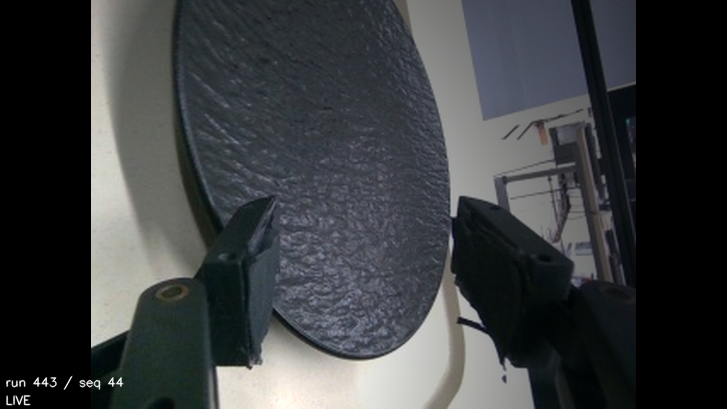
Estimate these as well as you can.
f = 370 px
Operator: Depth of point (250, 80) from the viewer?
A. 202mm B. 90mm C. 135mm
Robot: C. 135mm
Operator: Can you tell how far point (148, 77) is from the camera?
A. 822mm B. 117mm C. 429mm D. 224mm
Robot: B. 117mm
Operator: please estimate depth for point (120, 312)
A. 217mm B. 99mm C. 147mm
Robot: B. 99mm
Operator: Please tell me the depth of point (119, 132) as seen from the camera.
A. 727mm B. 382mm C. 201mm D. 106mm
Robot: D. 106mm
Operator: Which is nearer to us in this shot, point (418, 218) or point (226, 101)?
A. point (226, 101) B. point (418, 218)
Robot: A. point (226, 101)
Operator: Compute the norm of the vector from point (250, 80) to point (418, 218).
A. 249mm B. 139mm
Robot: B. 139mm
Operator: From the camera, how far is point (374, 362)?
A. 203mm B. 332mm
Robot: A. 203mm
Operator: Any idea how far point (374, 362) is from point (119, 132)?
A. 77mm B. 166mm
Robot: B. 166mm
